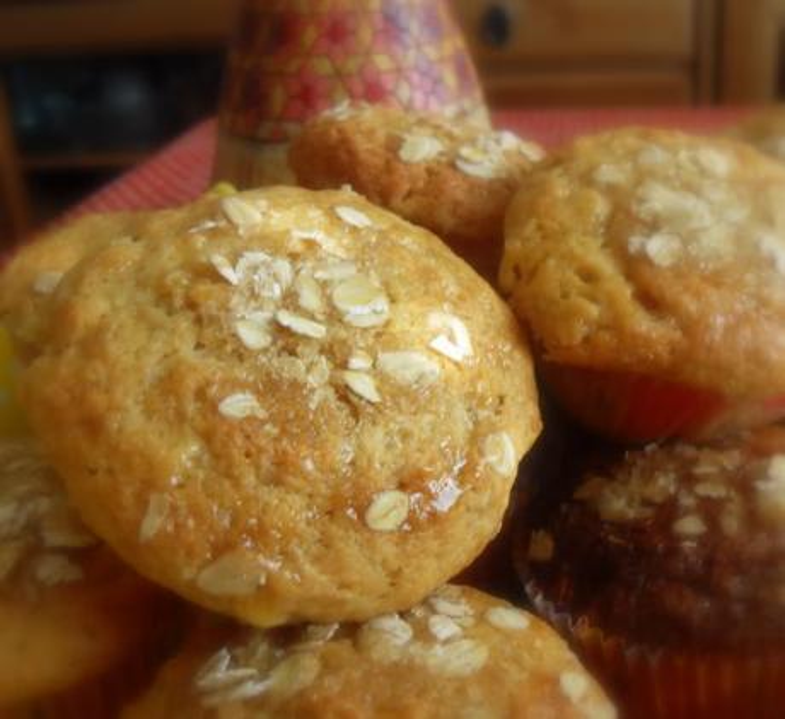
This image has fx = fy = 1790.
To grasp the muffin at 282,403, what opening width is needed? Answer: 7.5 cm
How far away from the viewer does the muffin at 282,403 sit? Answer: 25.3 cm
